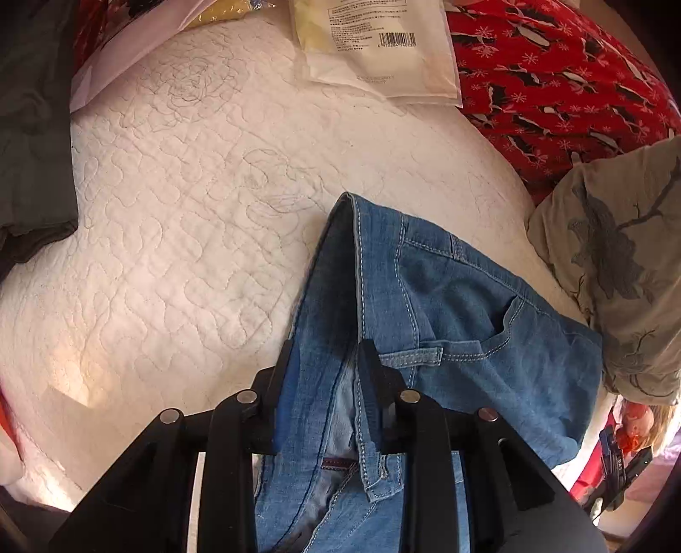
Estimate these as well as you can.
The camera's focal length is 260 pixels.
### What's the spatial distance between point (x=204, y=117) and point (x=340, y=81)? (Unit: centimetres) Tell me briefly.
Point (x=340, y=81) lies at a distance from point (x=204, y=117) of about 12.4 centimetres.

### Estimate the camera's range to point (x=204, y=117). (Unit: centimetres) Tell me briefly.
The camera is separated from point (x=204, y=117) by 16.3 centimetres.

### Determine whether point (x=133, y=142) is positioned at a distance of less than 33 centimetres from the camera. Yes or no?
yes

